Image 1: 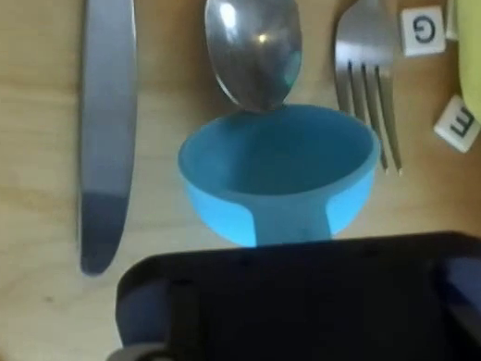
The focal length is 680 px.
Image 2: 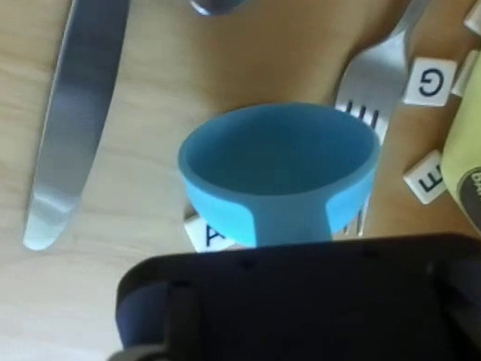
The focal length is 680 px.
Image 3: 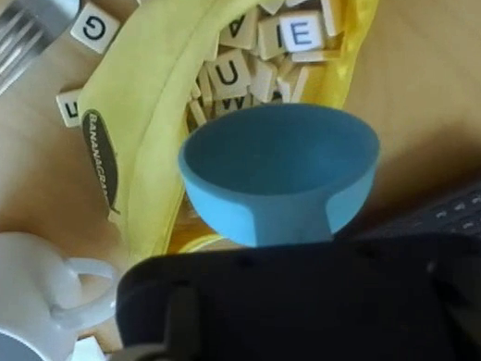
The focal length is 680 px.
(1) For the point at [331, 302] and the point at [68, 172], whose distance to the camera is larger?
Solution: It's the point at [68, 172].
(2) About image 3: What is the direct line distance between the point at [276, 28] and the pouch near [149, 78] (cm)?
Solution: 6.5 centimetres
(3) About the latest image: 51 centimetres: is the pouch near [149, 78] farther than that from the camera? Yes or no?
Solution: No.
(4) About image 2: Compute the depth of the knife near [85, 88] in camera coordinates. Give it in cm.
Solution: 25.4 centimetres from the camera.
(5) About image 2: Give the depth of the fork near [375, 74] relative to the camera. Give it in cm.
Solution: 28.0 centimetres from the camera.
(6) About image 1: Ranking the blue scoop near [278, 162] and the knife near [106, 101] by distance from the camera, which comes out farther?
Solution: The knife is the more distant one.
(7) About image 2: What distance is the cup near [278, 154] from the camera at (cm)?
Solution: Depth: 23.2 centimetres.
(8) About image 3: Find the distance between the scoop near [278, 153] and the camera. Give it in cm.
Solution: Looks like 22.8 centimetres.
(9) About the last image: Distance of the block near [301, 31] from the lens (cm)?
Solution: Maybe 32.5 centimetres.
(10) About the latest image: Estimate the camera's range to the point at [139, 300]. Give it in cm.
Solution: Close to 15.9 centimetres.
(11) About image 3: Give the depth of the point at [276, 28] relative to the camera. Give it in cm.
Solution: The depth is 32.8 centimetres.
